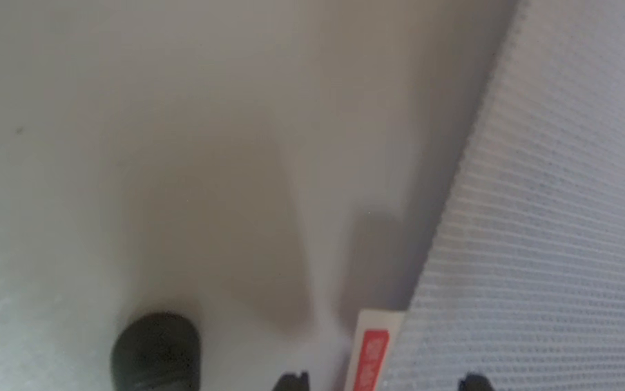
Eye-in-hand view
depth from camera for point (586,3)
10.2 centimetres
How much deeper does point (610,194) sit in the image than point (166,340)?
3.1 centimetres
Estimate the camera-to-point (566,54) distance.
10.5 centimetres
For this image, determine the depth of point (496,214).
11.2 centimetres
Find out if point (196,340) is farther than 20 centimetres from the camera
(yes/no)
no
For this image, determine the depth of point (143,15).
7.7 centimetres
